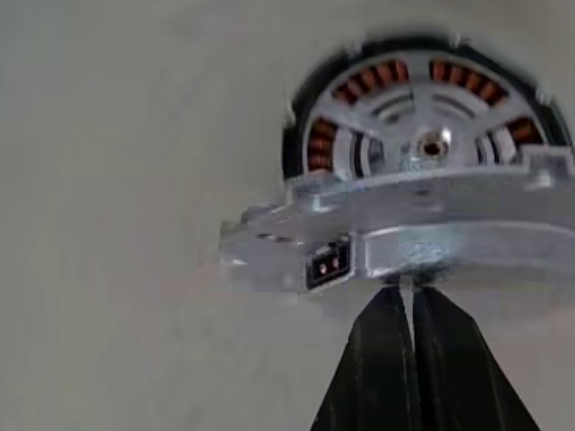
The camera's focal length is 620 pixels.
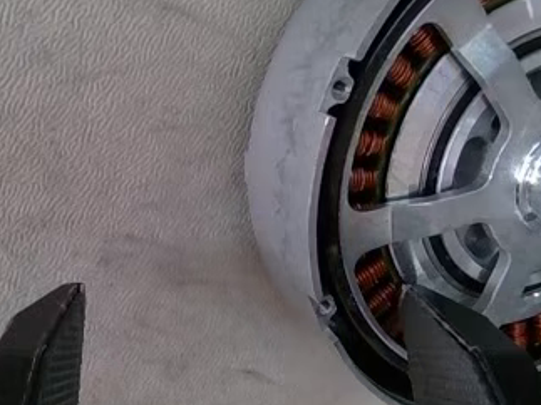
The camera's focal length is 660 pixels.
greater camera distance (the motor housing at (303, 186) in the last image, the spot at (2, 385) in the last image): the motor housing at (303, 186) in the last image
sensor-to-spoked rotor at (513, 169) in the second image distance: 11.9 centimetres
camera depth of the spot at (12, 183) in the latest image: 11.0 centimetres
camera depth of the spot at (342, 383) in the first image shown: 7.7 centimetres
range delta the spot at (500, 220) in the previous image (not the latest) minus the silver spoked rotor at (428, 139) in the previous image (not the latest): -5.2 centimetres
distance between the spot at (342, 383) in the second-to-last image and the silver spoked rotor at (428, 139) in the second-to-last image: 9.4 centimetres
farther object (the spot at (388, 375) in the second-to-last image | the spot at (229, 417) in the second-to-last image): the spot at (229, 417) in the second-to-last image
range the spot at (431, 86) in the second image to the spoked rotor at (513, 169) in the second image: 2.1 centimetres
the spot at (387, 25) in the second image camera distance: 10.5 centimetres
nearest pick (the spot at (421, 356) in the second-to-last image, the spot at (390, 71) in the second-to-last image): the spot at (421, 356) in the second-to-last image
